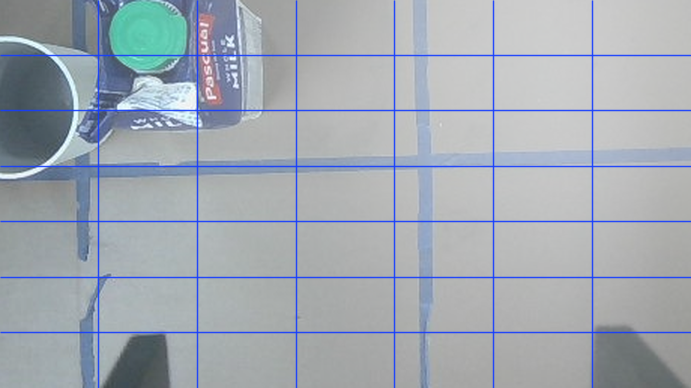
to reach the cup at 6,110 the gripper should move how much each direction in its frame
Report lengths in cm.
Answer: Left 23.3 cm, up 1.0 cm, forward 32.5 cm.
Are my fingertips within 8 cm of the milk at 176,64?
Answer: No.
